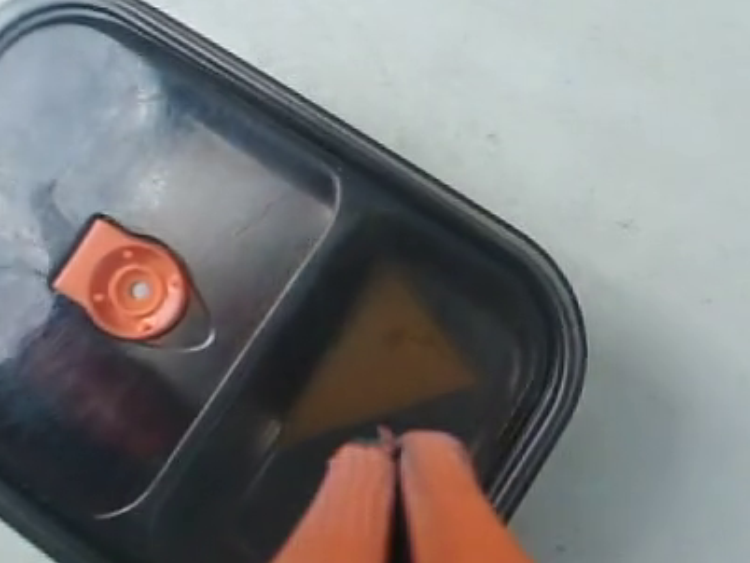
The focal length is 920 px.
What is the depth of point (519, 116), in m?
0.34
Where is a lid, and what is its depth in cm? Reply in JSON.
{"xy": [36, 151], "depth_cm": 29.2}
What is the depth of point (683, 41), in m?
0.34
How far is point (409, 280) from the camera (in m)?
0.28
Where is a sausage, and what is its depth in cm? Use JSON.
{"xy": [92, 392], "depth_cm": 28.1}
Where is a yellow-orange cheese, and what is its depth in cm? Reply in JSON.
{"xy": [379, 351], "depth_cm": 28.6}
